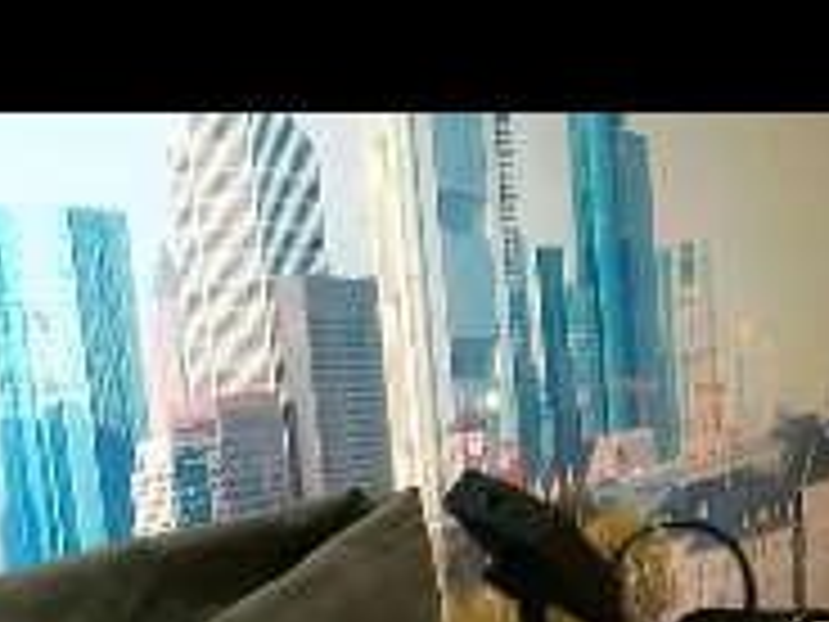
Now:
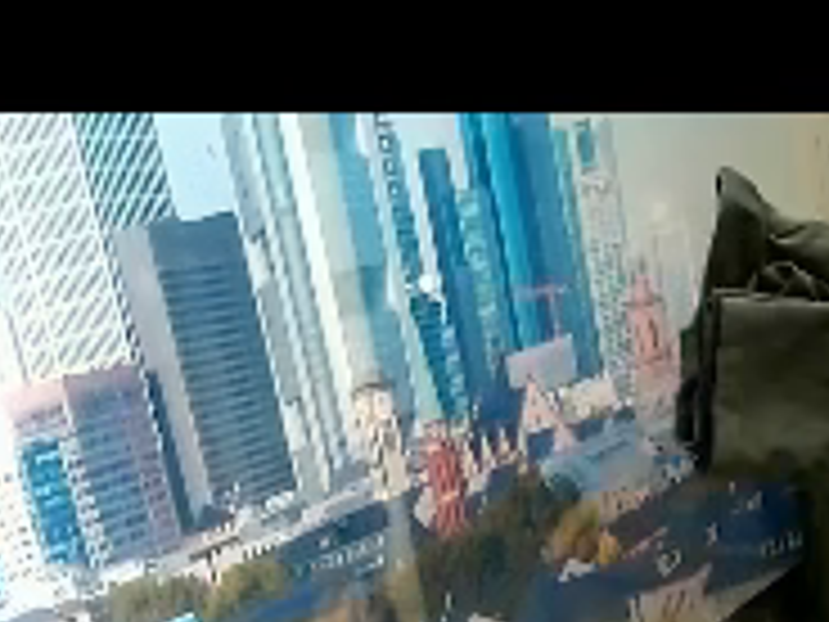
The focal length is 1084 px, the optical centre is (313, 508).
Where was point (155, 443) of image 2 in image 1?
[283, 464]
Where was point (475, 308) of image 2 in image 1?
[572, 392]
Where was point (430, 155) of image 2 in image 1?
[548, 253]
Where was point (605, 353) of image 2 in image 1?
[683, 444]
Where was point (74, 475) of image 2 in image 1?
[214, 481]
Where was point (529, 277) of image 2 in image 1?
[621, 369]
